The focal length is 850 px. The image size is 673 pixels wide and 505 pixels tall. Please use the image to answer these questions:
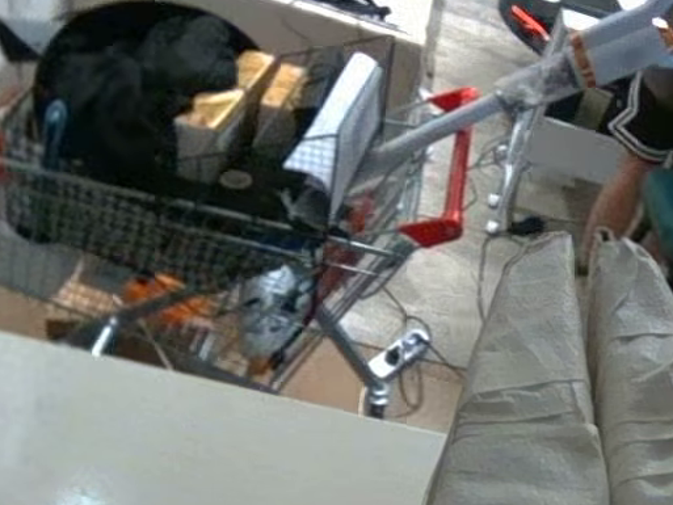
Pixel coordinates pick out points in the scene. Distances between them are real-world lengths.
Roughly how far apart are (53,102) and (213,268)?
1.087 ft

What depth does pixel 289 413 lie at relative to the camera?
3.038 feet

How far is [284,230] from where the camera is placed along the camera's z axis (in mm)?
1307

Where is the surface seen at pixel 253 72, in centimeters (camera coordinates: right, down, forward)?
(-12.4, -28.2, 140.9)

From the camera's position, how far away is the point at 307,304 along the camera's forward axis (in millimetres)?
1372

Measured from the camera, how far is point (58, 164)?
134.5 cm

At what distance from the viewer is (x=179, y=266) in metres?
1.35

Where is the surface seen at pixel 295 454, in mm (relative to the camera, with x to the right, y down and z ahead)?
(-41, 212, 891)

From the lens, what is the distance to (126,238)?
134.8 cm

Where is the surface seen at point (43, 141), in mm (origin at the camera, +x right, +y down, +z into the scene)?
(-424, -161, 1364)

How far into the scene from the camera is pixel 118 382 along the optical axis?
919 millimetres

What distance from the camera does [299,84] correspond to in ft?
4.69

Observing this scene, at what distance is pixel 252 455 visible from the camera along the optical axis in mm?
880
